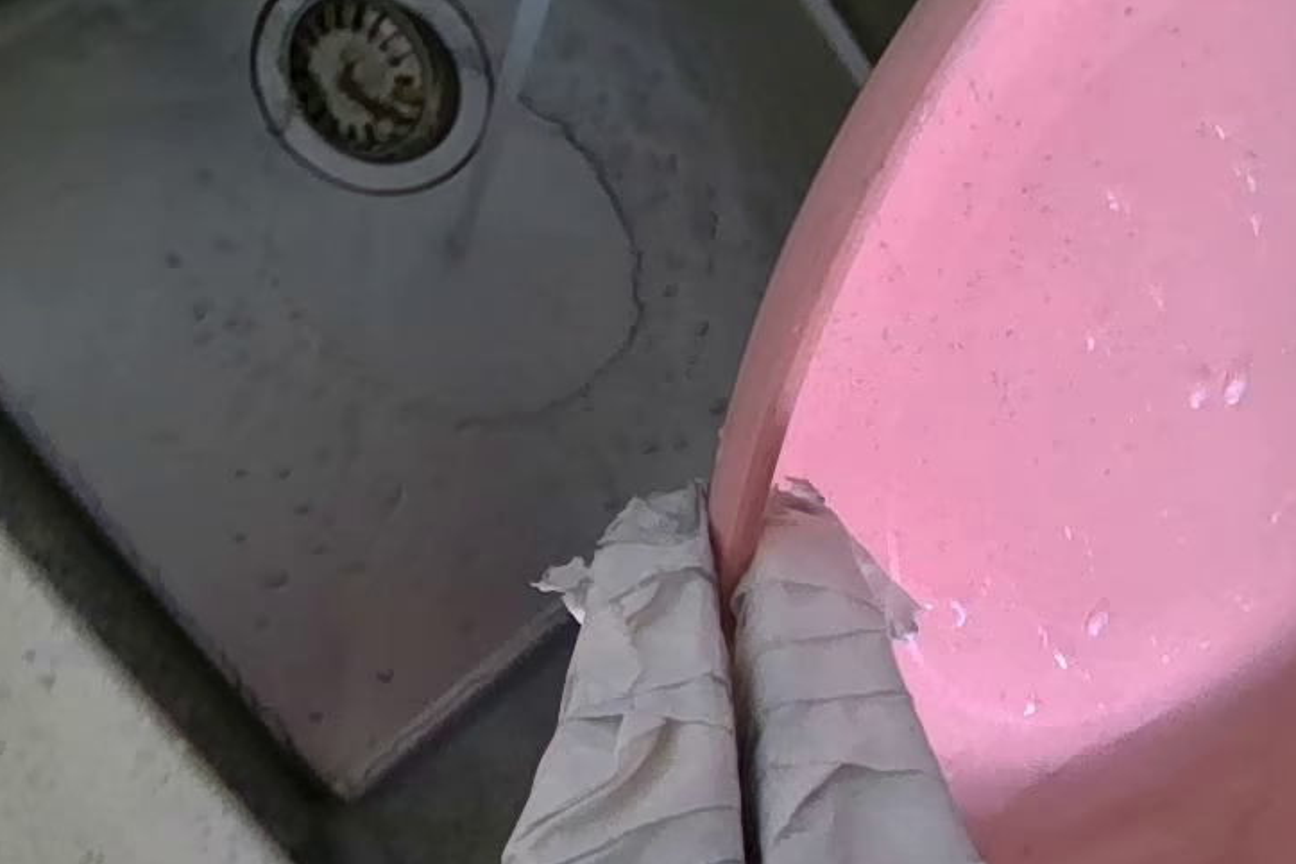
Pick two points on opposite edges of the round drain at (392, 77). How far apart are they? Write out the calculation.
Physical size ~ 11.7 cm
Edges: (255, 77), (487, 77)
Apparent size = 487 - 255 = 232 px
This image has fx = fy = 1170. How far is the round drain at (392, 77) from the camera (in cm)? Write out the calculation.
Depth = focal length * physical size / apparent size = 1170 * 11.7 / 232 = 59.0 cm
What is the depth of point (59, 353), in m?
0.527
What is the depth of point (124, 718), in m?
0.329
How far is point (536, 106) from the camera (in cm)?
61.3
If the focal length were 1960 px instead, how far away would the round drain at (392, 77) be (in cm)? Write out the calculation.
Depth = focal length * physical size / apparent size = 1960 * 11.7 / 232 = 98.8 cm
